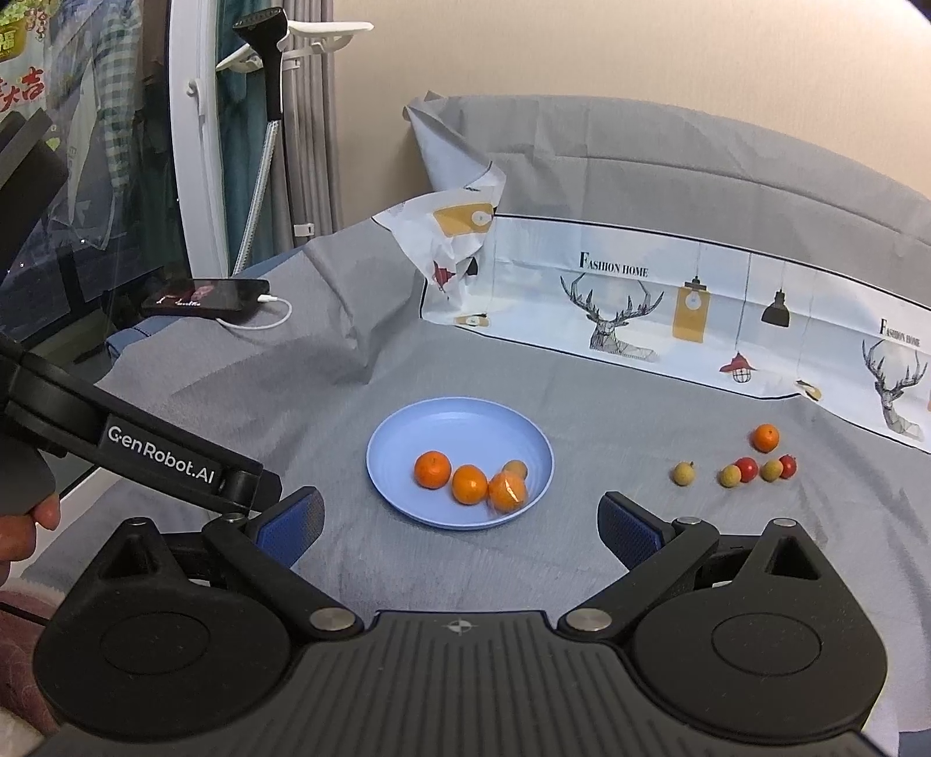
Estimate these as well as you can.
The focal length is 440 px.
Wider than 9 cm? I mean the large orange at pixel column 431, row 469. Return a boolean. false
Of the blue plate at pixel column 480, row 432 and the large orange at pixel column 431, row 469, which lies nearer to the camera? the large orange
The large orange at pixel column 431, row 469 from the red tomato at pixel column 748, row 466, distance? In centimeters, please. 37.1 cm
